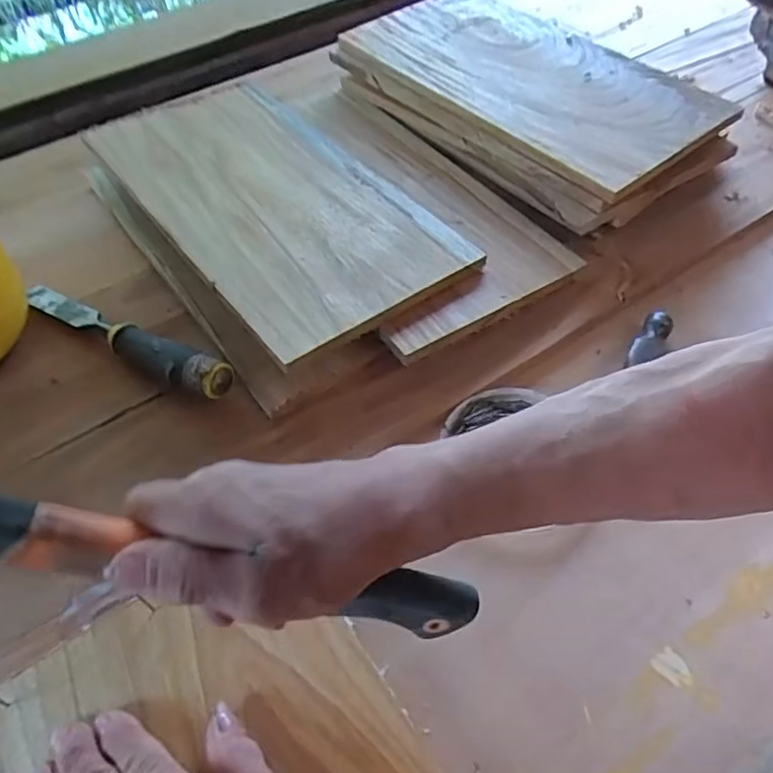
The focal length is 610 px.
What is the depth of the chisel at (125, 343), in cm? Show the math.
Edges: (28, 304), (230, 388)
Real size ≈ 19.2 cm
Apparent size = sqrt((230 - 28)^2 + (388 - 304)^2) = 219 px
Depth = focal length * real size / apparent size = 610 * 19.2 / 219 = 53.5 cm
